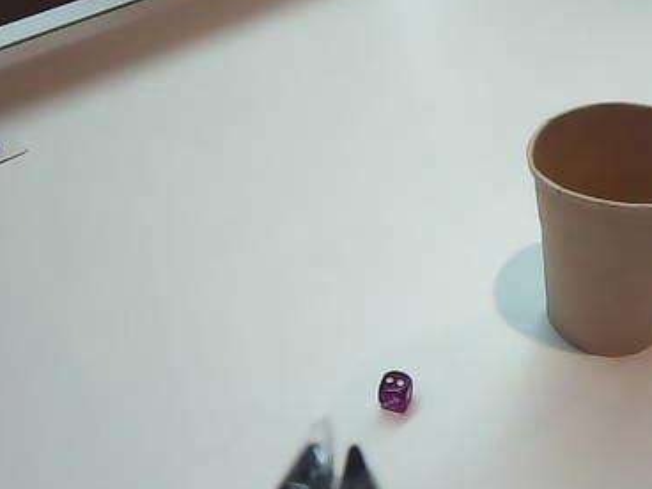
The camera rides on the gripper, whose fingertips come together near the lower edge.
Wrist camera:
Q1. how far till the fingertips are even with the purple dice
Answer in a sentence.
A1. The gripper's remaining advance to be level with the purple dice is 17.9 centimetres.

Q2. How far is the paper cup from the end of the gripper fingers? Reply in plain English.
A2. Straight-line range from the fingertips to the paper cup: 22.1 centimetres.

